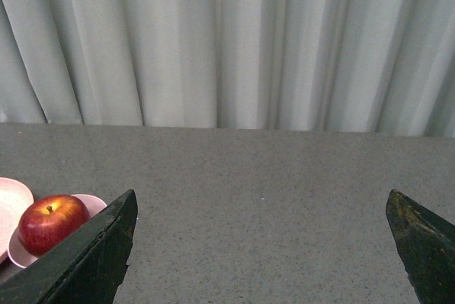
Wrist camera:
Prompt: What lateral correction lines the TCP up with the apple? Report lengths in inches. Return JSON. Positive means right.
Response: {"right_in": -8.7}

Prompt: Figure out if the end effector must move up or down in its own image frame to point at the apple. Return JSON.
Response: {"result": "down"}

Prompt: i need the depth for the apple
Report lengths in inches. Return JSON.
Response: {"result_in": 14.2}

